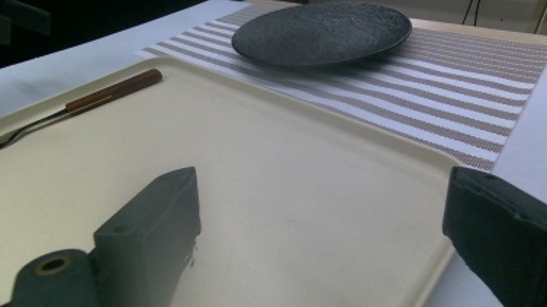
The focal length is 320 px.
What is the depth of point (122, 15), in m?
0.78
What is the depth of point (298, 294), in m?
0.15
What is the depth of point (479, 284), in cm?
14.6
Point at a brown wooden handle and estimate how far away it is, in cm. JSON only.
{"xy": [151, 77], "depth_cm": 34.0}
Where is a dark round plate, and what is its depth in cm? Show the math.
Location: (324, 34)
Opposite edges: (232, 44), (410, 24)
Size in pixels = √((410 - 232)² + (44 - 24)²) = 179 px
Real size ≈ 19.9 cm
Depth = focal length × real size / size in pixels = 320 × 19.9 / 179 = 35.6 cm
